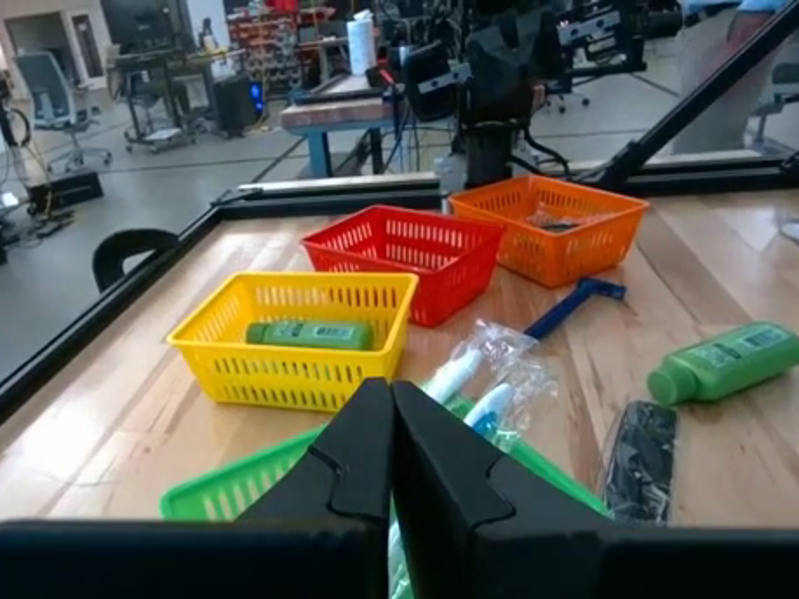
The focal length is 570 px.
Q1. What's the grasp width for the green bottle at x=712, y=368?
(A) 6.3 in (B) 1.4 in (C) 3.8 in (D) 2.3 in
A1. B

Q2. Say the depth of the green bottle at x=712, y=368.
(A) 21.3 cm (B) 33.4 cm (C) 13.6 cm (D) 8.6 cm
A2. B

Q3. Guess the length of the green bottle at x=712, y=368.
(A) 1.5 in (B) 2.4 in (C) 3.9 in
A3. C

